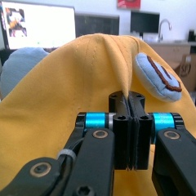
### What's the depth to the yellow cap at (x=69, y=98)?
The yellow cap at (x=69, y=98) sits about 130 millimetres away.

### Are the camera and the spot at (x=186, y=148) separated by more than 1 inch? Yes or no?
yes

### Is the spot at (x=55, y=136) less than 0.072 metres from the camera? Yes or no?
no

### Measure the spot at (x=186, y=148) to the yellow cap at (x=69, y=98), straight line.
~88 millimetres

